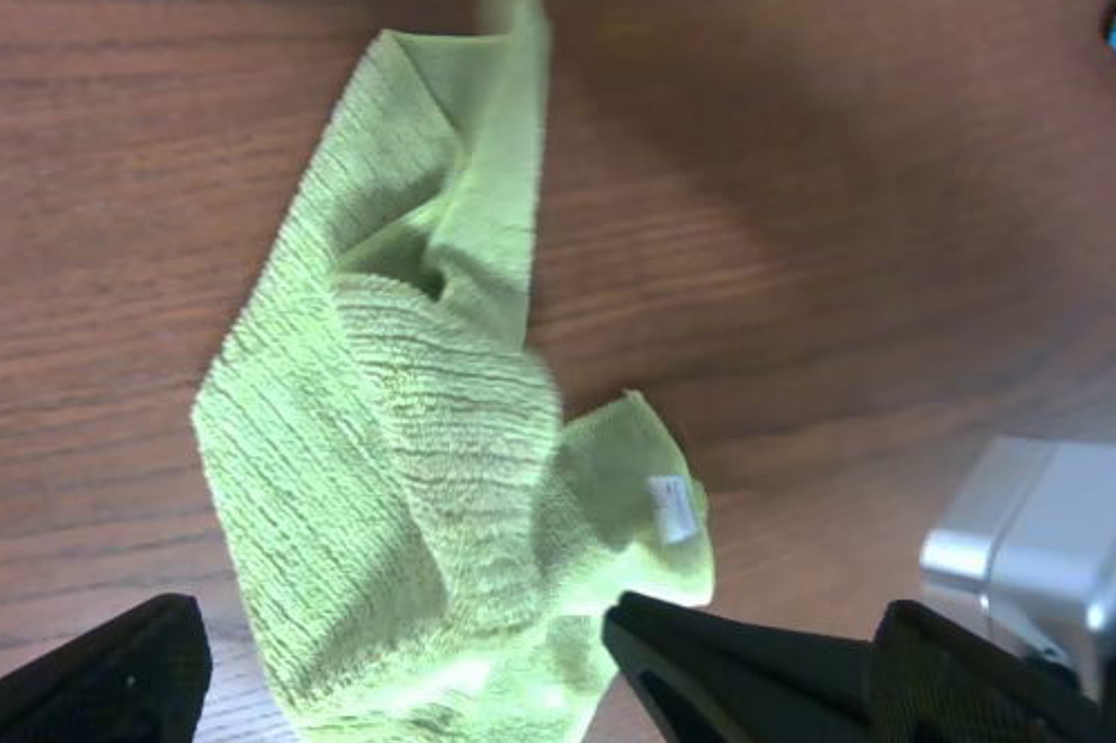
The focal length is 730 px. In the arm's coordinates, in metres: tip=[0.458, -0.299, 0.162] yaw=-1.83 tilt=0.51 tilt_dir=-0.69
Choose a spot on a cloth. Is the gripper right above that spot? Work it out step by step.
Cloth: pixel (439, 520)
Where the gripper would land: (436, 496)
Gap right in the picture ≈ 0.001 m
Gap up in the picture ≈ -0.007 m
Picture right, in the arm's axes = (cos(yaw), sin(yaw)) = (cos(-1.83), sin(-1.83)) = (-0.256, -0.967)
Picture up, in the arm's axes = (-sin(yaw), cos(yaw)) = (0.967, -0.256)
Move = gap right × picture right + gap up × picture up = 0.001 × (-0.256, -0.967) + (-0.007) × (0.967, -0.256) = (-0.007, 0.001) m
Goal = tip + move = (0.458, -0.299) + (-0.007, 0.001) = (0.451, -0.298) m
Length of the move = √((-0.007)² + 0.001²) = 0.007 m
Lined up (within 0.02 m)? 0.007 < 0.02, so yes
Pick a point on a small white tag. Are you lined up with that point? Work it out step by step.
Small white tag: pixel (676, 522)
Where the gripper would land: (436, 496)
Gap right in the picture ≈ 0.086 m
Gap up in the picture ≈ -0.016 m
Picture right, in the arm's axes = (cos(yaw), sin(yaw)) = (cos(-1.83), sin(-1.83)) = (-0.256, -0.967)
Picture up, in the arm's axes = (-sin(yaw), cos(yaw)) = (0.967, -0.256)
Move = gap right × picture right + gap up × picture up = 0.086 × (-0.256, -0.967) + (-0.016) × (0.967, -0.256) = (-0.037, -0.079) m
Goal = tip + move = (0.458, -0.299) + (-0.037, -0.079) = (0.421, -0.378) m
Length of the move = √((-0.037)² + (-0.079)²) = 0.087 m
Lined up (within 0.02 m)? 0.087 ≥ 0.02, so no
